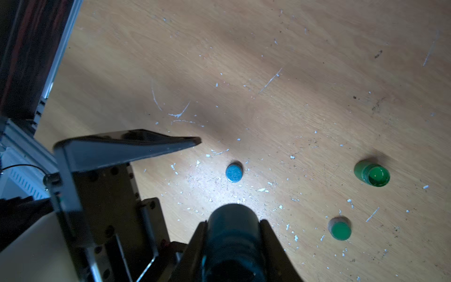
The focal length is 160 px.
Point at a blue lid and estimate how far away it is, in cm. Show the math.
Location: (234, 173)
Endpoints: (226, 176), (241, 169)
Size in the image = sqrt((241 - 226)**2 + (176 - 169)**2) = 17 px
Real size ~ 3.3 cm
Depth = focal length * real size / size in the image = 160 * 3.3 / 17 = 31.1 cm
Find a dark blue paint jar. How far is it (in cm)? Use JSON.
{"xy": [233, 234], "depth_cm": 7.2}
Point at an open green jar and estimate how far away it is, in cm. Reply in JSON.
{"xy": [371, 174], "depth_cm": 24.3}
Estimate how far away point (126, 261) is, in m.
0.12
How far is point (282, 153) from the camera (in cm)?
29.2
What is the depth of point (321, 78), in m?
0.27
